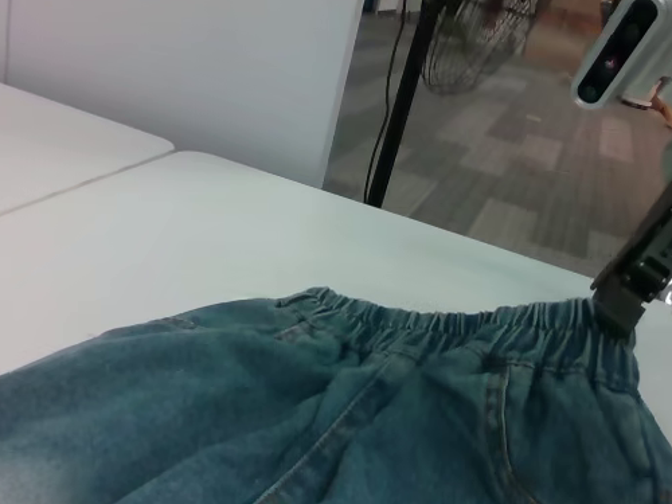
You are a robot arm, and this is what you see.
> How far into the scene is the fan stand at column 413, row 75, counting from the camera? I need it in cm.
160.8 centimeters
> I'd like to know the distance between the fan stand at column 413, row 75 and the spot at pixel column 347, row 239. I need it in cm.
95.8 centimeters
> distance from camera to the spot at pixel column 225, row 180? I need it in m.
0.793 meters
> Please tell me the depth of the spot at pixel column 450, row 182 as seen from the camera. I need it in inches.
123.6 inches
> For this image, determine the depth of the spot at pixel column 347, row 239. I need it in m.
0.720 meters
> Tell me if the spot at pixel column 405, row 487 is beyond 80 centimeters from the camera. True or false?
False
